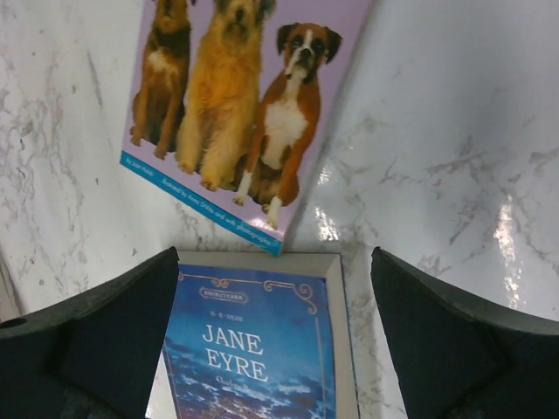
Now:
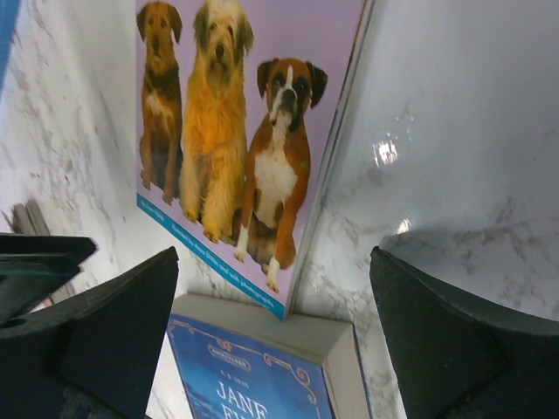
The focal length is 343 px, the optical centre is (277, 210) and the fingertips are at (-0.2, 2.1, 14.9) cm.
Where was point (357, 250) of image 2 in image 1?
[349, 188]
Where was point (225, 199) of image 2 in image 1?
[230, 148]
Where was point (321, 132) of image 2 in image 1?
[331, 84]
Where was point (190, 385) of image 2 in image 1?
[170, 338]
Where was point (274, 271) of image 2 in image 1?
[275, 209]
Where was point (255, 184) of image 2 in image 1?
[264, 131]
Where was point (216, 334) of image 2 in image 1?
[211, 274]
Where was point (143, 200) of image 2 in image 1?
[129, 157]
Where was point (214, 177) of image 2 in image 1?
[220, 128]
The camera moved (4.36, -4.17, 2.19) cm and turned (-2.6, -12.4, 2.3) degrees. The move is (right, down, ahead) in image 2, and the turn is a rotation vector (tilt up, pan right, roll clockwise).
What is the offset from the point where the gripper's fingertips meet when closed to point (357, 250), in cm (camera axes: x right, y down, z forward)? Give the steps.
Same point in image 1: (349, 188)
Lens distortion: small
Corrected for the turn = (349, 188) rotated by (2.6, 12.4, -2.3) degrees = (431, 165)
Parallax in y = 165 - 250 = -85 px
Pixels from centre = 165 - 210 = -45 px
Depth = (focal length * move down - pixels from centre * move ahead) / parallax = (343 * (-4.17) - (-45) * 2.19) / (-85) = (-1430.31 - (-98.55)) / (-85) = -1331.76 / (-85) = 15.7 cm
Right of the camera = (x - centre x) * depth / focal length = (357 - 277) * 15.7 / 343 = 3.7 cm
Down from the camera = (y - centre y) * depth / focal length = (250 - 210) * 15.7 / 343 = 1.8 cm
From the fingertips = (right, down, depth) - fingertips = (3.7, 1.8, 15.7) - (-0.2, 2.1, 14.9) = (3.9, -0.3, 0.8) cm
Between the fingers? maybe
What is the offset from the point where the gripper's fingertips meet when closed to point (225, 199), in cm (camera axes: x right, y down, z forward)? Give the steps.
Same point in image 1: (230, 148)
Lens distortion: small
Corrected for the turn = (230, 148) rotated by (2.6, 12.4, -2.3) degrees = (302, 133)
Parallax in x = 302 - 225 = 77 px
Pixels from centre = 302 - 277 = 25 px
Depth = (focal length * move right - pixels from centre * move ahead) / parallax = (343 * 4.36 - 25 * 2.19) / 77 = (1495.48 - 54.75) / 77 = 1440.73 / 77 = 18.7 cm
Right of the camera = (x - centre x) * depth / focal length = (225 - 277) * 18.7 / 343 = -2.8 cm
Down from the camera = (y - centre y) * depth / focal length = (199 - 210) * 18.7 / 343 = -0.6 cm
From the fingertips = (right, down, depth) - fingertips = (-2.8, -0.6, 18.7) - (-0.2, 2.1, 14.9) = (-2.6, -2.7, 3.8) cm
Between the fingers? no
